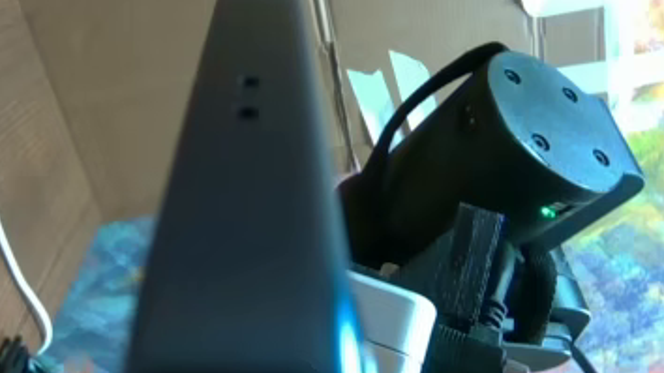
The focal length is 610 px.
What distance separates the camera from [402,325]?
0.138 metres

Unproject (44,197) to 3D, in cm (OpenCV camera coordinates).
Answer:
(-40.0, 1.5, 79.8)

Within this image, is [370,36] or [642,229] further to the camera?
[642,229]

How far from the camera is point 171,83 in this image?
3.082ft

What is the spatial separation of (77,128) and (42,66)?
4.51 inches

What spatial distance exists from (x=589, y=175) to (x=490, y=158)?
0.105 ft

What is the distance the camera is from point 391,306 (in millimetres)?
139

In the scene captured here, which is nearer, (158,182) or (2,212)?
(2,212)

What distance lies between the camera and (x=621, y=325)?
4.117 ft

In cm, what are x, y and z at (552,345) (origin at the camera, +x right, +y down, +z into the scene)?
(9.3, 6.9, 28.0)

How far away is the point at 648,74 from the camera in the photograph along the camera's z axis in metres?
1.035

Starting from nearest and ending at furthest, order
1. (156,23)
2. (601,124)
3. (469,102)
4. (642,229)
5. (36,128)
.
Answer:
(469,102), (601,124), (36,128), (156,23), (642,229)

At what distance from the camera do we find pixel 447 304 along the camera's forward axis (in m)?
0.152

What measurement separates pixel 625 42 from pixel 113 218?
86.2 cm

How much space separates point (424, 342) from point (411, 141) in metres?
0.105

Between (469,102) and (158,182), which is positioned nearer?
(469,102)

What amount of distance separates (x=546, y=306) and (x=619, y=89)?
0.872 metres

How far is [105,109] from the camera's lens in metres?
0.942

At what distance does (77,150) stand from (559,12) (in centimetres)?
77.5

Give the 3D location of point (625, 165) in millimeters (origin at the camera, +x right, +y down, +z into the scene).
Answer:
(98, -7, 225)

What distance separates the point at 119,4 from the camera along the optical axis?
2.892 feet

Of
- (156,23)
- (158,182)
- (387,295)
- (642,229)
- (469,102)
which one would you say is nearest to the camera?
(387,295)

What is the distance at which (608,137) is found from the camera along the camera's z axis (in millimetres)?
230
